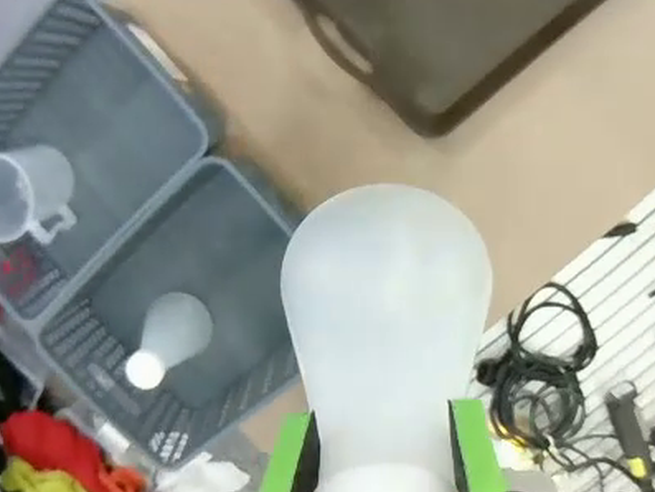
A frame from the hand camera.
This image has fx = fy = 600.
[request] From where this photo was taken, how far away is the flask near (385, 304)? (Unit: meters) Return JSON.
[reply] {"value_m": 0.173}
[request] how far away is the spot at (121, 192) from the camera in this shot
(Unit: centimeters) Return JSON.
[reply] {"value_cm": 67.8}
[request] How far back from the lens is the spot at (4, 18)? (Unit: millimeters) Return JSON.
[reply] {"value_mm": 1528}
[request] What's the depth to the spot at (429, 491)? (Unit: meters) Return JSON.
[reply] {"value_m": 0.119}
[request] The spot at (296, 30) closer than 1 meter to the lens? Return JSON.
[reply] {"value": true}
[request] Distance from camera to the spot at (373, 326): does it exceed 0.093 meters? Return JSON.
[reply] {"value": true}
